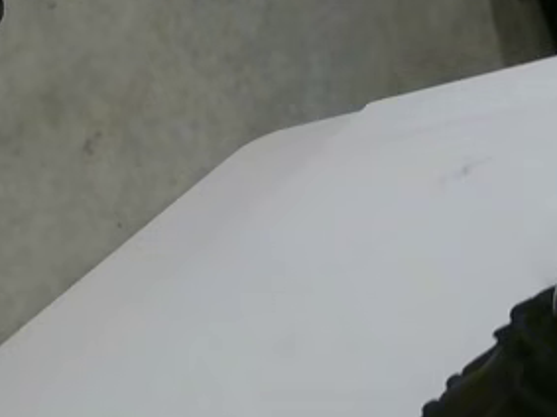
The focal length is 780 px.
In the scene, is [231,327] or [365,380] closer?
[365,380]

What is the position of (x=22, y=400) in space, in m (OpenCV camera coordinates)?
(-0.184, 0.138, 0.554)

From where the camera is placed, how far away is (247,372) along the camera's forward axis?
45.0 centimetres

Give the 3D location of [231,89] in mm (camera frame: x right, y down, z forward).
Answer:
(-60, -151, 983)

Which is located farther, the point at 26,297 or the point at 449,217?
the point at 26,297

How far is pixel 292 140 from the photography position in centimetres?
88.6

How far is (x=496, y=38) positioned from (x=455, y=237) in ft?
4.227

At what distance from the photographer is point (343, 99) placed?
1.177 metres

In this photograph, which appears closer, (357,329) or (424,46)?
(357,329)

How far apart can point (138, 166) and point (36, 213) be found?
0.142m

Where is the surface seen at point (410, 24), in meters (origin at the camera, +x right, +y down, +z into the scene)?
(0.234, -0.328, 1.374)

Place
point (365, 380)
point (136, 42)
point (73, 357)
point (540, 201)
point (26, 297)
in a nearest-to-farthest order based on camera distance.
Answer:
point (365, 380) → point (540, 201) → point (73, 357) → point (26, 297) → point (136, 42)

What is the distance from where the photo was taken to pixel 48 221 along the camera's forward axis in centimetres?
75.1

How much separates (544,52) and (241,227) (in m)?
1.436

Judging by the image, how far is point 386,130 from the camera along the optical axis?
0.759 meters

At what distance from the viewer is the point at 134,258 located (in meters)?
0.744

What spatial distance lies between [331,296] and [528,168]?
6.69 inches

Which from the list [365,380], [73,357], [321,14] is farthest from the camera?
[321,14]

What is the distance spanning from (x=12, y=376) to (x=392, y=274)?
322mm

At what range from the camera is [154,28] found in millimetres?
892

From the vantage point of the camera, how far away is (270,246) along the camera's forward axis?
613 millimetres

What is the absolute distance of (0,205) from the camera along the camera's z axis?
28.09 inches

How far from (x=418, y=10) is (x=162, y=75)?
67.0 cm
